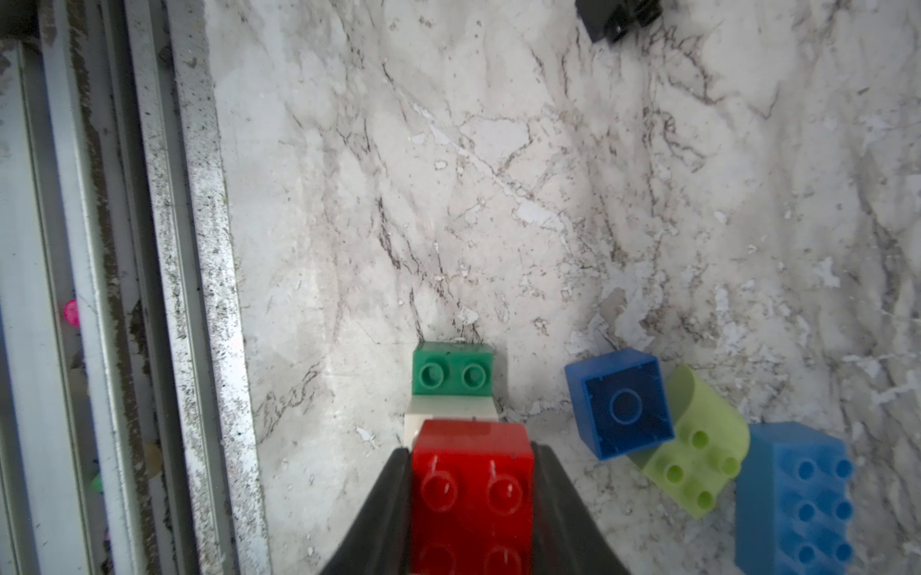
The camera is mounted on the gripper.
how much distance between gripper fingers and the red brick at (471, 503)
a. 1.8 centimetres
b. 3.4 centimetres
a. 1.8 centimetres

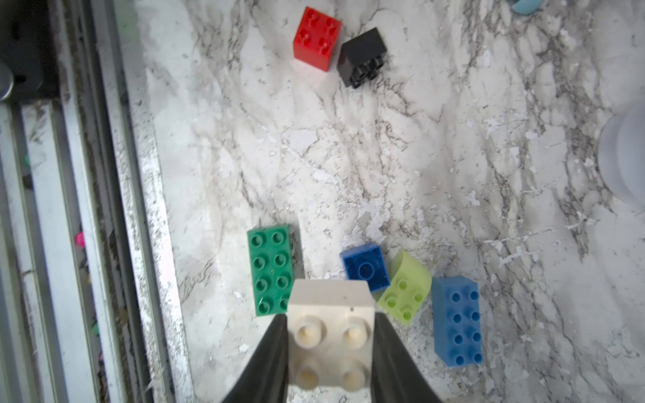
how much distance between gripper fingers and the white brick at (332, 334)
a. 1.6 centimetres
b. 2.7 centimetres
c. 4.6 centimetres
a. 1.6 centimetres

